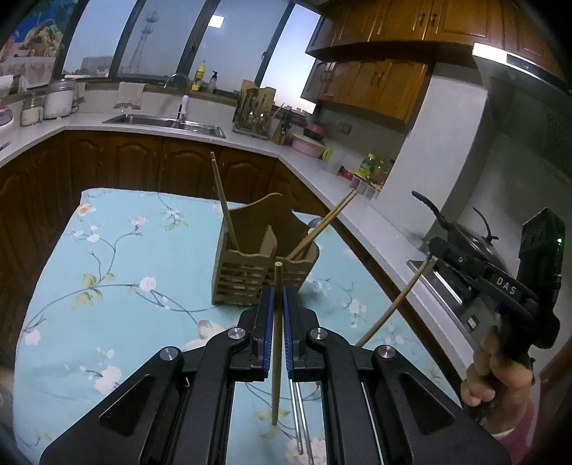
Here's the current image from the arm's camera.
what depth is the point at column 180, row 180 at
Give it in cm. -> Roughly 119.7 centimeters.
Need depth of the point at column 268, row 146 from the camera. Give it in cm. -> Roughly 143.0 centimeters.
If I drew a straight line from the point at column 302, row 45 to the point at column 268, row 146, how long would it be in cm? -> Roughly 116.9 centimeters.
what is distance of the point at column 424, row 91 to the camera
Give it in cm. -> Roughly 73.7 centimeters.
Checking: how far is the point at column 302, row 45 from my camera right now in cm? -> Roughly 148.0 centimeters.
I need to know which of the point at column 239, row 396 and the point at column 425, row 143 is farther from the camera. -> The point at column 425, row 143.
